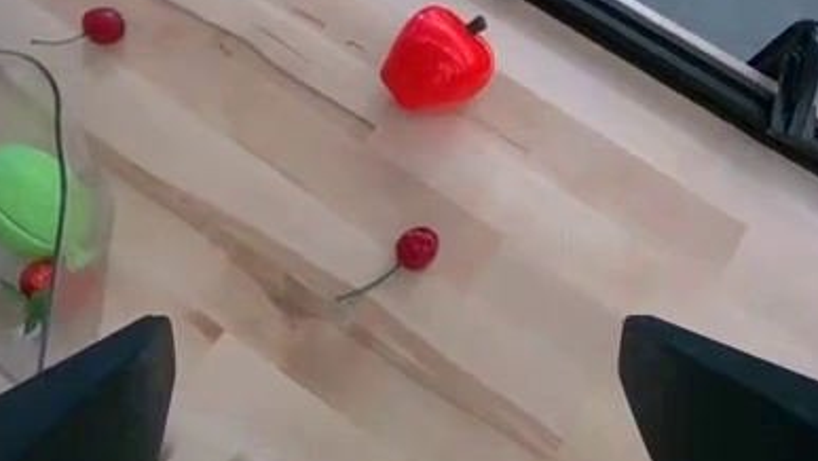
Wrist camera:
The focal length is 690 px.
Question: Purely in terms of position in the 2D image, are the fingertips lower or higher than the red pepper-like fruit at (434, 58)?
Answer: lower

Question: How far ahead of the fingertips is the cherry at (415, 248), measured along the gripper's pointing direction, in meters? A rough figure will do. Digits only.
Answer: 0.24

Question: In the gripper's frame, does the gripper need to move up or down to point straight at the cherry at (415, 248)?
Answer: down

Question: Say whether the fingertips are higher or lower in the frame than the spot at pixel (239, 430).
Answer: higher

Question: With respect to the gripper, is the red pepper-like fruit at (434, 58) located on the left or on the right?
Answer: right

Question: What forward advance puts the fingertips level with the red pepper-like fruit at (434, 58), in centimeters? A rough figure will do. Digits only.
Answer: 28

